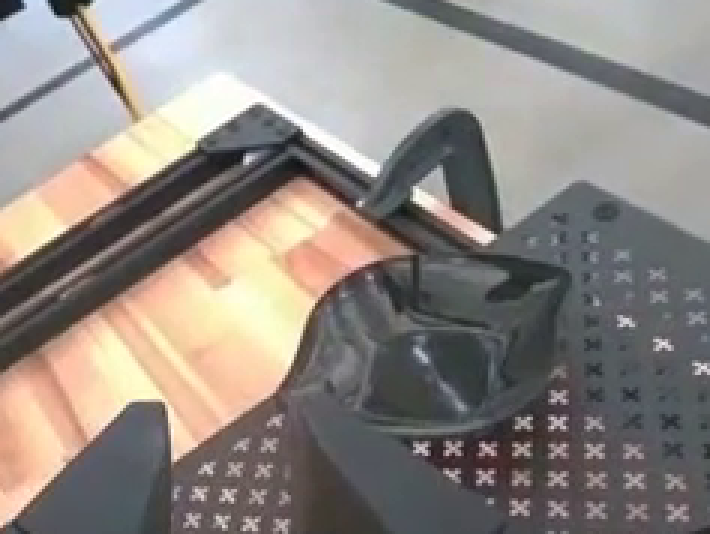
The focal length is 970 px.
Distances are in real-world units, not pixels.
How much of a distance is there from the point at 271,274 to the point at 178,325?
0.230ft

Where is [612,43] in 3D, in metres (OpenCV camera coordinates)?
(0.532, -0.478, 2.248)

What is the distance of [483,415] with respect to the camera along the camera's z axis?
0.330 meters

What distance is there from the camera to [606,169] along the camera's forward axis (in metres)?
1.955

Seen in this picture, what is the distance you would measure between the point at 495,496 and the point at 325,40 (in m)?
2.342

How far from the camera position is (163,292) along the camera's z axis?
65.8 centimetres

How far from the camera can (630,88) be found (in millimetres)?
2123

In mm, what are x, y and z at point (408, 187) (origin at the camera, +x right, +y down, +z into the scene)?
(30, -50, 639)

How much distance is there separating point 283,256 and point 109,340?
0.129 m

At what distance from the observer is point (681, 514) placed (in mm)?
322

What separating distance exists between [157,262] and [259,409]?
0.316 meters

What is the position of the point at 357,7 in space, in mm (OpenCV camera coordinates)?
(-4, -687, 2646)

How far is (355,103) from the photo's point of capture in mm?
2323

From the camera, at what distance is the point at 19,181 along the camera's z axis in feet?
7.935

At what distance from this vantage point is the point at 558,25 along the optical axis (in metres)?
2.350

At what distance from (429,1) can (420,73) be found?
31.8cm

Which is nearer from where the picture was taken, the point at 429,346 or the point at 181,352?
the point at 429,346

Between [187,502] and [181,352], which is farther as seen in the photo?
[181,352]

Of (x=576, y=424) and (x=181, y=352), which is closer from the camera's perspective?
(x=576, y=424)

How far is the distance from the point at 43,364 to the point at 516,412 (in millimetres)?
398

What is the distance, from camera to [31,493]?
0.553 metres
